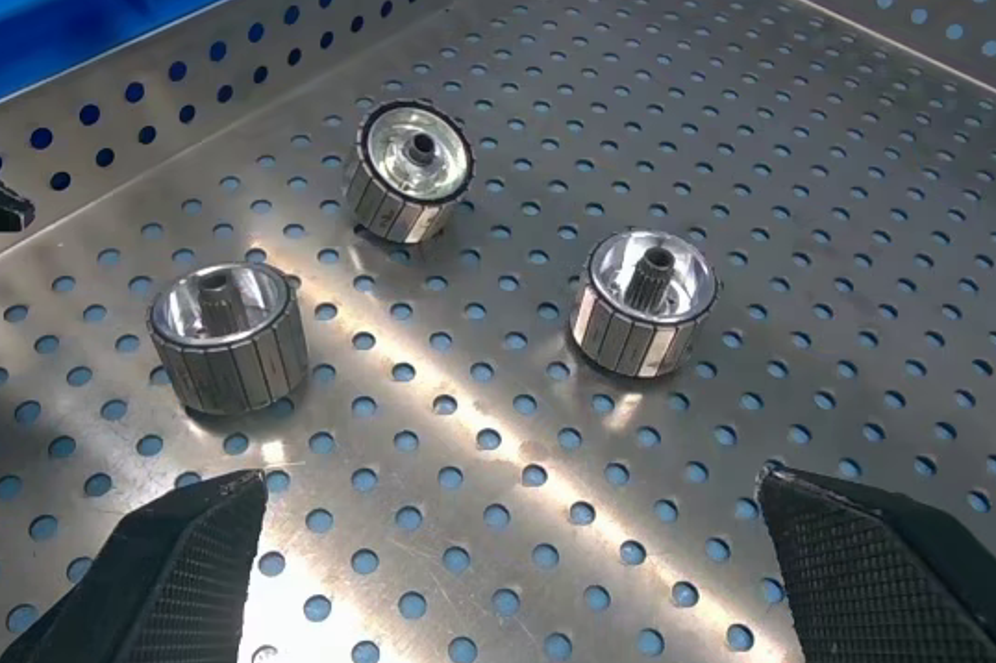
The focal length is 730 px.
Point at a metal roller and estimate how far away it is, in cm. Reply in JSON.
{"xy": [226, 325], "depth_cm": 19.2}
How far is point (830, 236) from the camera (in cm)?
25.9
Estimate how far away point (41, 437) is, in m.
0.19
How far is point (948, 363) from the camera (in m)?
0.23
